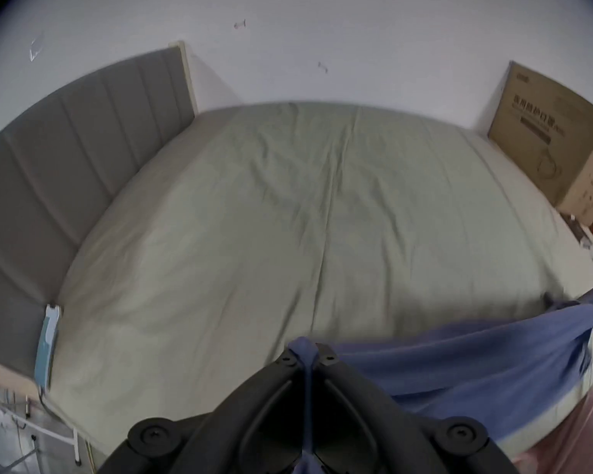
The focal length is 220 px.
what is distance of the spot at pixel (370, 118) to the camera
706 mm
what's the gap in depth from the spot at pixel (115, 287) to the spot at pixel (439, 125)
492 mm
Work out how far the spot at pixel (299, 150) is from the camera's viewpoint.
510 mm
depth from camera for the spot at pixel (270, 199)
384 mm
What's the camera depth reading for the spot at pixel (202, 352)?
213 mm
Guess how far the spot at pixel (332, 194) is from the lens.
390 mm
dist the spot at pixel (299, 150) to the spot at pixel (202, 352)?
466 mm
